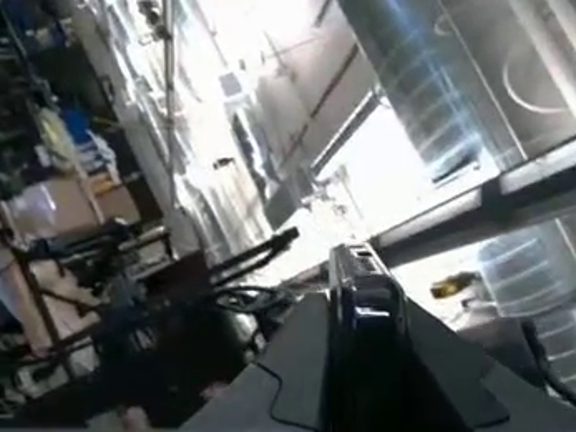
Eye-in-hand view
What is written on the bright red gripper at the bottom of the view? The gripper is black, not red.
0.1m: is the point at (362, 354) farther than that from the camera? No
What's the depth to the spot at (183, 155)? About 4.92m
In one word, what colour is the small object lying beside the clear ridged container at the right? Yellow
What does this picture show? A tilted, blurry view past a dark gripper shows a cluttered workspace, with brightly lit shiny surfaces and clear ridged containers on one side and a dark jumble of items on the other.
